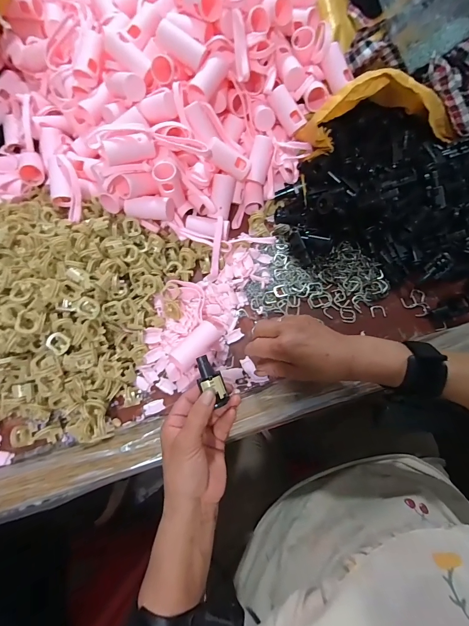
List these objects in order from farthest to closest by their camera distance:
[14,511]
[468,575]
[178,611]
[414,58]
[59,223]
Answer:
[414,58]
[59,223]
[14,511]
[178,611]
[468,575]

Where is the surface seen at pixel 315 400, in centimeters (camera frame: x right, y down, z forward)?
(9.9, 10.5, 37.8)

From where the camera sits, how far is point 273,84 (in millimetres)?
422

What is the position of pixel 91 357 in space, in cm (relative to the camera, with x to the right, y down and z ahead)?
(-16.5, 5.0, 36.6)

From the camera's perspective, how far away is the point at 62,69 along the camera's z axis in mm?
453

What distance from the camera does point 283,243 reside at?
18.32 inches

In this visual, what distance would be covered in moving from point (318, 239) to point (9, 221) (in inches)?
16.47

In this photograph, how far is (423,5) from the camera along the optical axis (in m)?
0.420

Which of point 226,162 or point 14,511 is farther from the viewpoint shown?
point 226,162

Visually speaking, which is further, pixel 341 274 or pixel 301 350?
pixel 341 274

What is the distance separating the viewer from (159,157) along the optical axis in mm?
416

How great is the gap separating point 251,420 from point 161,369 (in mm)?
128

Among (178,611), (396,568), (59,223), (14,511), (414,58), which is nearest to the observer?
(396,568)

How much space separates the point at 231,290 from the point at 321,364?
0.174m

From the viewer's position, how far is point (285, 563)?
31.5 cm

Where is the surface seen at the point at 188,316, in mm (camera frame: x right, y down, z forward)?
(-60, 4, 411)

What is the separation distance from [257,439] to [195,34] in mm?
592

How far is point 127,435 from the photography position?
36.4cm

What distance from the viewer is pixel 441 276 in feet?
1.397

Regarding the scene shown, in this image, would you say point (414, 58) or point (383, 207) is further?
point (414, 58)

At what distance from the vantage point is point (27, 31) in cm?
48.1

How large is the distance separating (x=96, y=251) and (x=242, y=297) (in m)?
0.200

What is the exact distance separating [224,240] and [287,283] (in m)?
0.108
